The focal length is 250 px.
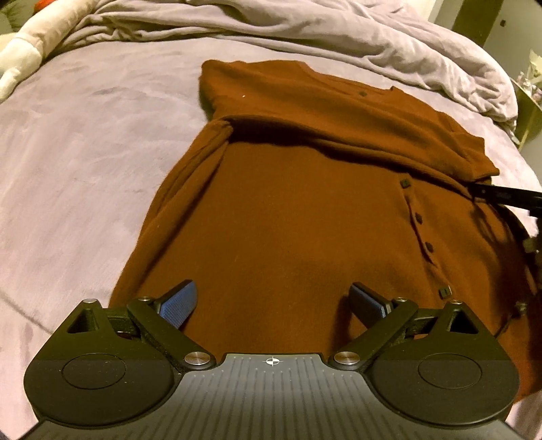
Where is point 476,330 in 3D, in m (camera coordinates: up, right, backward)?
(-0.037, 0.071, -0.061)

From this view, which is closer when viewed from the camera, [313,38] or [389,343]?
[389,343]

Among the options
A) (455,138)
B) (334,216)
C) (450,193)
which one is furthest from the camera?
(455,138)

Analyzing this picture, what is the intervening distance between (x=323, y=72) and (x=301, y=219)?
1.115 feet

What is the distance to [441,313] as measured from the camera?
7.6cm

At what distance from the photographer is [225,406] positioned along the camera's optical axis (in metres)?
0.044

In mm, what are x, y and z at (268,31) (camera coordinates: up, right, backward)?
(405, -7, -424)

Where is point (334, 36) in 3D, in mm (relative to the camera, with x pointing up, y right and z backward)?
(398, 133, -419)

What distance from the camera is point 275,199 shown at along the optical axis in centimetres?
18.4

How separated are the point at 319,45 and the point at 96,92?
446 mm

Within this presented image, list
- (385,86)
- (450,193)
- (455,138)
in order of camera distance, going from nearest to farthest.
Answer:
(450,193)
(455,138)
(385,86)

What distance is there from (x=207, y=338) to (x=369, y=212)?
151 mm

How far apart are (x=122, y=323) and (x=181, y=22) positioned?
59.9cm

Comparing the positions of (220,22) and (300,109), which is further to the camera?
(220,22)

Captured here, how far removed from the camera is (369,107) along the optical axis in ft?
0.815

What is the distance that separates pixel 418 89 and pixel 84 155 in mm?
645

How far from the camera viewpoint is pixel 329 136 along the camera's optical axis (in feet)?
0.734

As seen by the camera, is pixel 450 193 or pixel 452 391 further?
pixel 450 193

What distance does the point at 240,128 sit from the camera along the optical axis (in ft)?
0.722

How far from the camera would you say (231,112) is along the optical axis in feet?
0.742

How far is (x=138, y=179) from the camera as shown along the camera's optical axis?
0.194 metres

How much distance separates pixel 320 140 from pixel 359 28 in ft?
1.384

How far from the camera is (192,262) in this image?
153 mm
